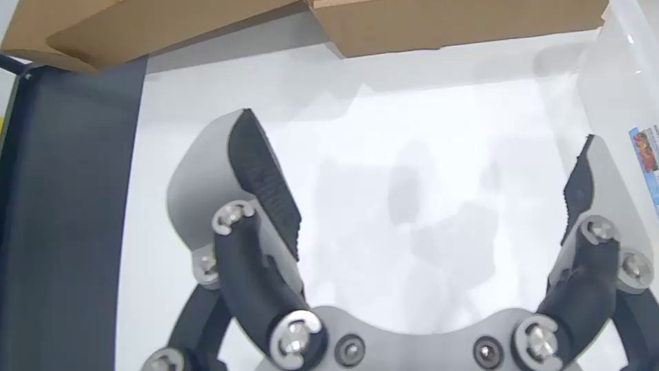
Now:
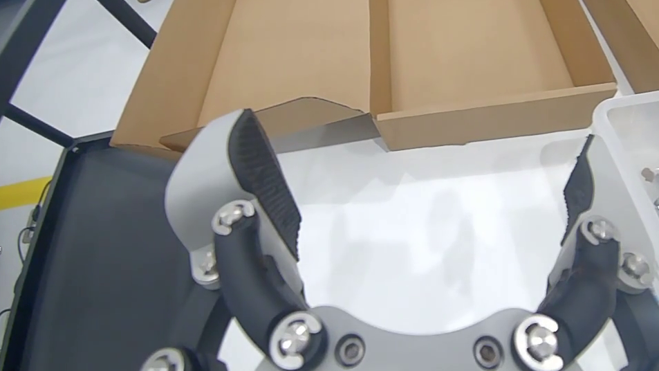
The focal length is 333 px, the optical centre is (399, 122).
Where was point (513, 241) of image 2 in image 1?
[492, 166]
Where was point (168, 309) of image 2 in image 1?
hidden
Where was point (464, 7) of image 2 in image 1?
out of view
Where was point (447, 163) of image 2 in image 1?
[415, 72]
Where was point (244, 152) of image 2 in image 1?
on the gripper
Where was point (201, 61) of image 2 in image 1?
out of view
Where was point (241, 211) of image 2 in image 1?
on the gripper
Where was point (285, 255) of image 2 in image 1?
on the gripper
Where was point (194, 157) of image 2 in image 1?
on the gripper
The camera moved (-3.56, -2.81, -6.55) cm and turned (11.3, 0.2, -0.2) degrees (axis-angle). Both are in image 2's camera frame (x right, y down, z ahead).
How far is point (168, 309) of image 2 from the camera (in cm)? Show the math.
Match in image 1: hidden, so can't triangulate
Estimated depth ≈ 46.2 cm
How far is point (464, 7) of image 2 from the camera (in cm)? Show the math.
Match in image 1: out of view, so can't triangulate
Estimated depth ≈ 43.8 cm
